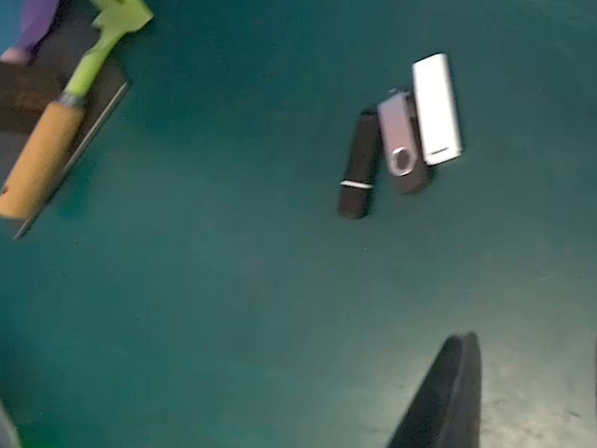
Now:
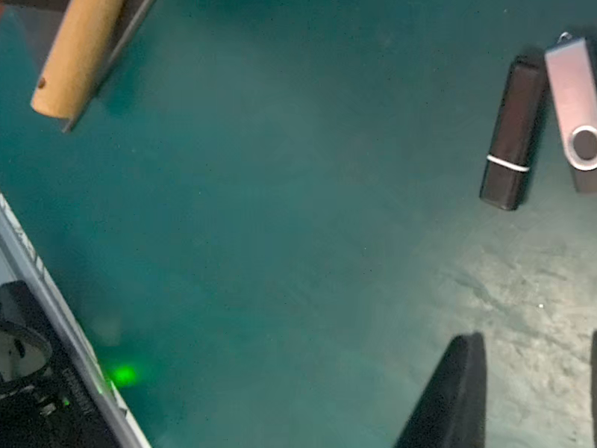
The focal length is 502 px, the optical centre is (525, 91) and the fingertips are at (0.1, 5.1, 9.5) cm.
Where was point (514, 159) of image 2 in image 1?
[360, 180]
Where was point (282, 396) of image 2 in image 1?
[184, 422]
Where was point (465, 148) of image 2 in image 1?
[328, 183]
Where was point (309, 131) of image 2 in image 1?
[219, 196]
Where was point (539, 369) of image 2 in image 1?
[379, 336]
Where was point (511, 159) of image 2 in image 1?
[357, 180]
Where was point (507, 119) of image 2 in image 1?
[356, 155]
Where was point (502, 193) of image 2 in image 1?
[353, 207]
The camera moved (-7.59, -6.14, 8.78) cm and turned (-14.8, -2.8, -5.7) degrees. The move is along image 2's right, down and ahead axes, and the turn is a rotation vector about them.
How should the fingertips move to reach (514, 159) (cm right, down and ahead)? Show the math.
Match in image 1: (360, 180)
Lens distortion: small
With the camera's turn undone = (360, 180) rotated by (14.8, 2.8, 5.7) degrees = (387, 34)
Disparity in x = 387 − 514 = -127 px
Pixels from centre = 387 − 525 = -138 px
Depth = (focal length × move right − pixels from centre × move ahead) / disparity = (502 × (-7.59) − (-138) × 8.78) / (-127) = (-3810.18 − (-1211.64)) / (-127) = -2598.54 / (-127) = 20.5 cm
Right of the camera ≈ -0.4 cm
Down from the camera ≈ 2.6 cm
Offset = (right, down, depth) − fingertips = (-0.4, 2.6, 20.5) − (0.1, 5.1, 9.5) = (-0.5, -2.5, 11.0) cm
Would the fingertips close on that exact spot? no
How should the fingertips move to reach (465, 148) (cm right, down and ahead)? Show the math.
Match in image 1: (328, 183)
Lens distortion: small
With the camera's turn undone = (328, 183) rotated by (14.8, 2.8, 5.7) degrees = (356, 34)
Disparity in y = 34 − 148 = -114 px
Pixels from centre = 34 − 91 = -57 px
Depth = (focal length × move down − pixels from centre × move ahead) / disparity = (502 × (-6.14) − (-57) × 8.78) / (-114) = (-3082.28 − (-500.46)) / (-114) = -2581.82 / (-114) = 22.6 cm
Right of the camera ≈ -2.7 cm
Down from the camera ≈ 2.4 cm
Offset = (right, down, depth) − fingertips = (-2.7, 2.4, 22.6) − (0.1, 5.1, 9.5) = (-2.8, -2.7, 13.1) cm
Would the fingertips close on that exact spot? no
